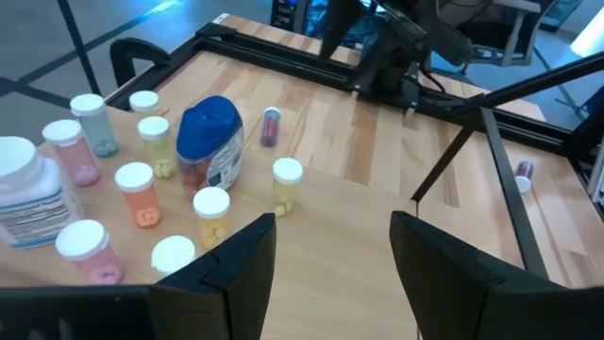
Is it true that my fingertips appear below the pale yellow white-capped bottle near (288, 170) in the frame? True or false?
True.
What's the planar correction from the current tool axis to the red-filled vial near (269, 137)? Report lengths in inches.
It's 2.4 in to the left and 1.7 in down.
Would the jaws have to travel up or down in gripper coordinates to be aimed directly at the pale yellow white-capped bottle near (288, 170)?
It's down in the gripper's frame.
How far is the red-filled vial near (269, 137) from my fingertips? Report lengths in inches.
Around 13.1 in to the red-filled vial near (269, 137).
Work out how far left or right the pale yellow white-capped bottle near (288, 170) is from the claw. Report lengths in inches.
It's 1.0 in to the left.
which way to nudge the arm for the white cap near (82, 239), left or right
Looks like left.
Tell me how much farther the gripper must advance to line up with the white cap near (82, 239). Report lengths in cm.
7.0 cm along the approach axis.
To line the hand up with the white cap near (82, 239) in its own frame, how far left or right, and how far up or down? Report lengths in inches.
To center the white cap near (82, 239) on the tool axis, the gripper moves 6.0 in to the left and 2.0 in down.
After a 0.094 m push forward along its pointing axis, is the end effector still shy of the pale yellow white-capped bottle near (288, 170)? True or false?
True
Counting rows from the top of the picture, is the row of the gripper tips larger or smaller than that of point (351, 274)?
The row number is smaller for the gripper tips.
